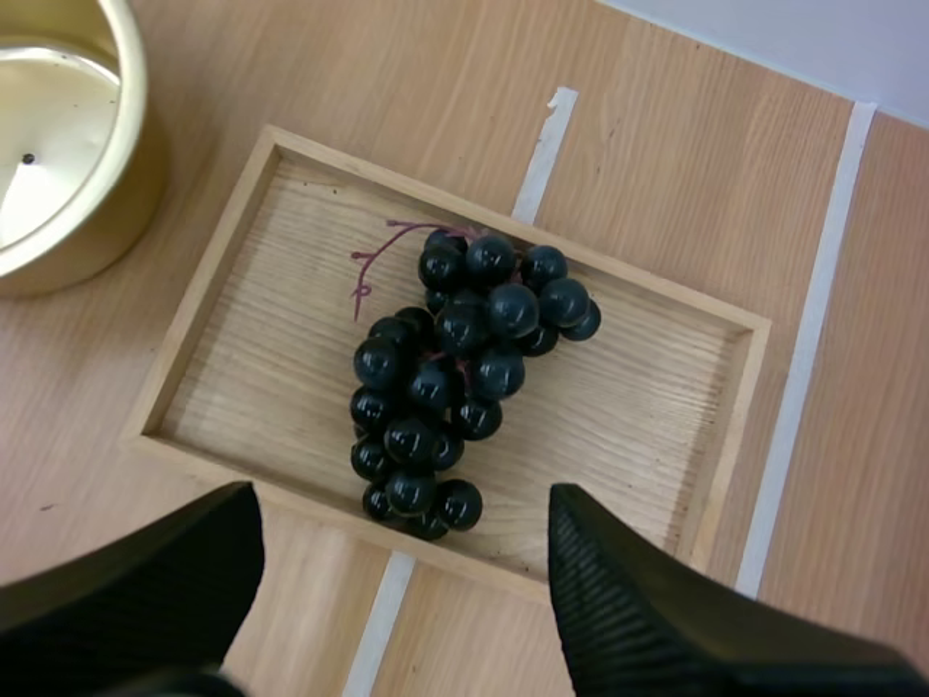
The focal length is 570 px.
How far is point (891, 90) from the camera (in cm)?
30.7
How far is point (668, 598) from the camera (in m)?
0.07
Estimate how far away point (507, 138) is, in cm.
29.9
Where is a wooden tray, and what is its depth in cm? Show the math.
Pixel: (633, 413)
Endpoints: (192, 283), (727, 490)
Size in the image = sqrt((727 - 192)^2 + (490 - 283)^2) = 574 px
Real size: about 26.0 cm
Depth = focal length * real size / size in the image = 570 * 26.0 / 574 = 25.8 cm
